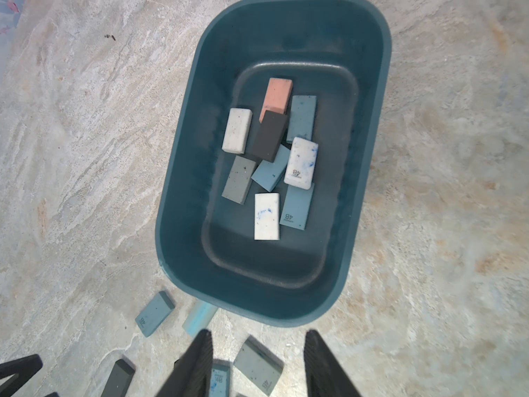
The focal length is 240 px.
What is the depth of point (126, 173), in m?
0.309
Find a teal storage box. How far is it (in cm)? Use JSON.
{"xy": [320, 44], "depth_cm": 22.8}
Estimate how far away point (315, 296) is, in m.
0.191
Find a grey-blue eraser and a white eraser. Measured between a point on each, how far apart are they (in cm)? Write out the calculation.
Grey-blue eraser: at (160, 307), depth ≈ 26.3 cm
White eraser: at (299, 172), depth ≈ 21.9 cm
Offset in the image plane ≈ 20.0 cm
Depth offset = 26.3 - 21.9 = 4.4 cm
Straight-line distance = √(offset in the image plane² + depth offset²) = √(20.0² + 4.4²) = 20.5 cm
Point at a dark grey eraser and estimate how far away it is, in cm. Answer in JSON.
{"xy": [122, 373], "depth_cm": 26.9}
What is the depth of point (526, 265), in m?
0.187
